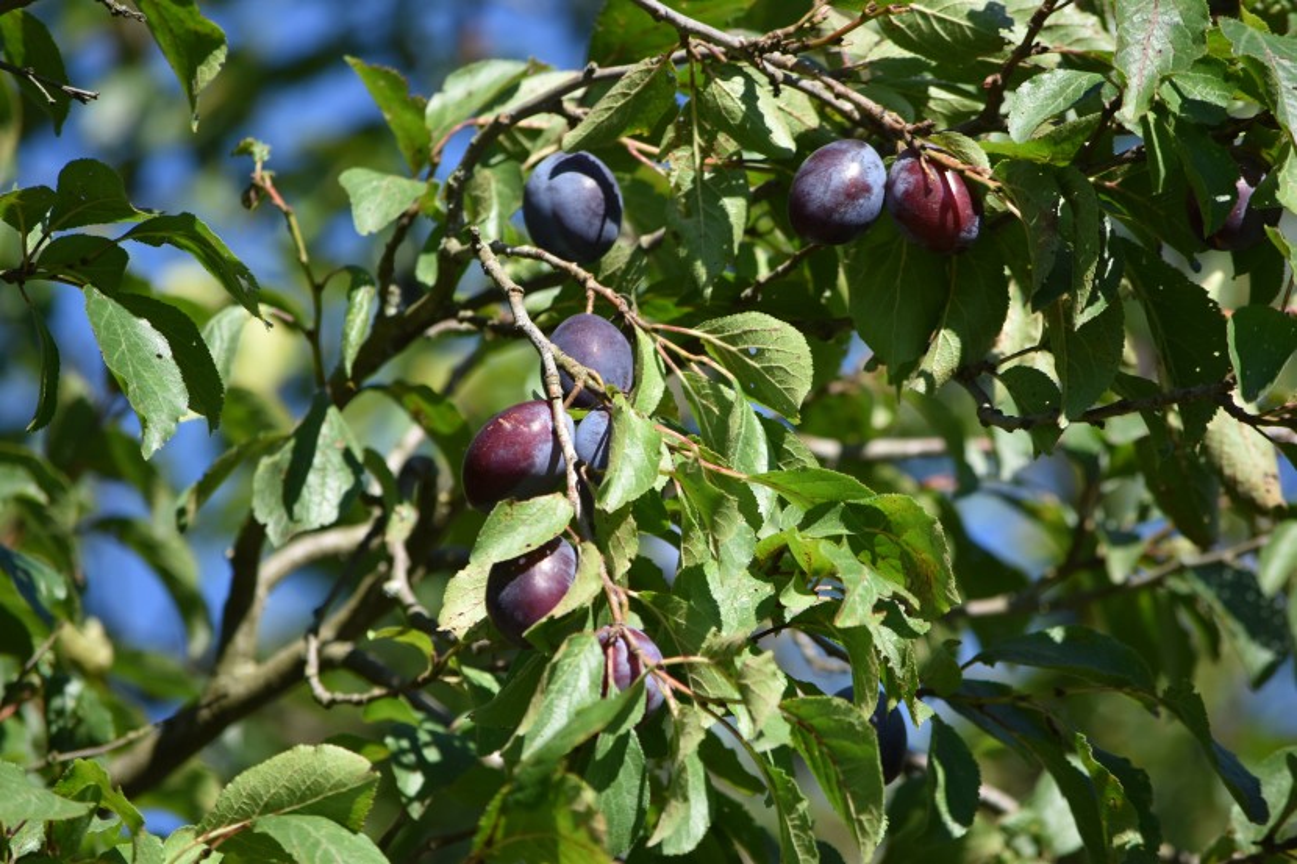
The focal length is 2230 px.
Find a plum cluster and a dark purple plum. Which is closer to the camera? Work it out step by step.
Plum cluster: at (541, 469), depth ≈ 68.7 cm
Dark purple plum: at (572, 207), depth ≈ 81.9 cm
Depths: 68.7 < 81.9
Closer to the camera: plum cluster
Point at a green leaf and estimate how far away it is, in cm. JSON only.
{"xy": [1182, 330], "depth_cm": 78.8}
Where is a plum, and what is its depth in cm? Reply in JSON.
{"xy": [514, 455], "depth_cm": 68.7}
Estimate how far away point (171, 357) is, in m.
0.772
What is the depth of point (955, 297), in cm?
79.3
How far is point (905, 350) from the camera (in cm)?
79.8
